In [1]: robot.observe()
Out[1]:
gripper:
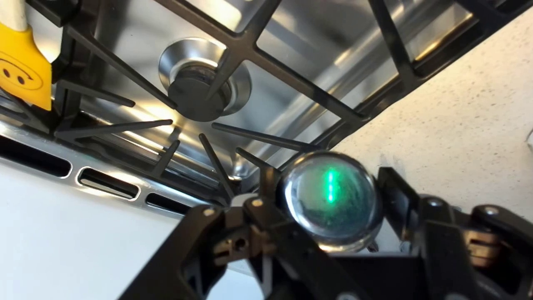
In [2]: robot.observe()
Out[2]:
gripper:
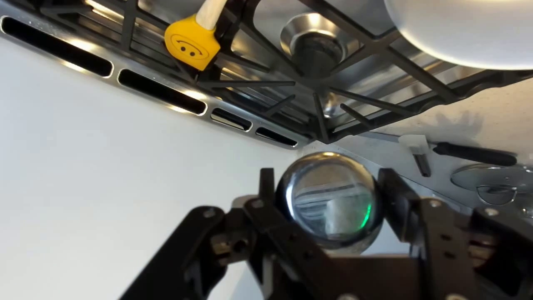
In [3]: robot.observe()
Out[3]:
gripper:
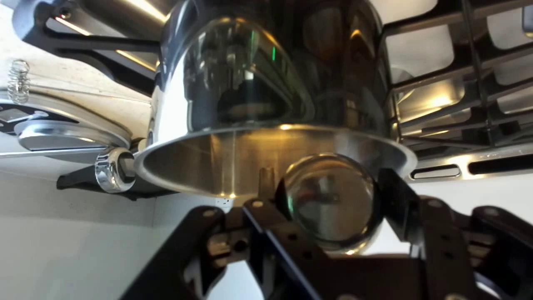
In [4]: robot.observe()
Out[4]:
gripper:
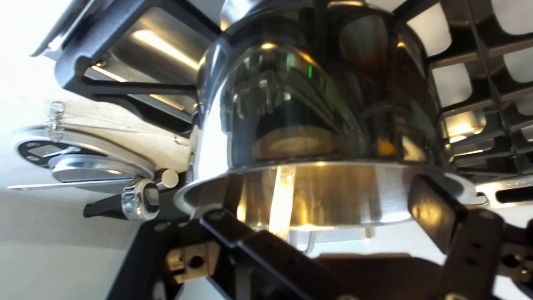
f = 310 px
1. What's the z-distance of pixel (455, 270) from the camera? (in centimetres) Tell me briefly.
Estimated at 8.0 centimetres.
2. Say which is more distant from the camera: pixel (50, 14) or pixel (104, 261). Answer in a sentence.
Pixel (104, 261), it's more distant.
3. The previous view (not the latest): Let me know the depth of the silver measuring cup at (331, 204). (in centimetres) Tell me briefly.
14.6 centimetres or so.
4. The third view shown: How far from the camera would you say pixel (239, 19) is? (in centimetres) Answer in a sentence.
Pixel (239, 19) sits about 15.2 centimetres away.
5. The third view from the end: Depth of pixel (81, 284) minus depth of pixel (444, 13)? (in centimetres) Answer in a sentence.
The gap is 26.0 centimetres.
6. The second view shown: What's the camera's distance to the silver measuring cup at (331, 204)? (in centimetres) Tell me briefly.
About 15.2 centimetres from the camera.
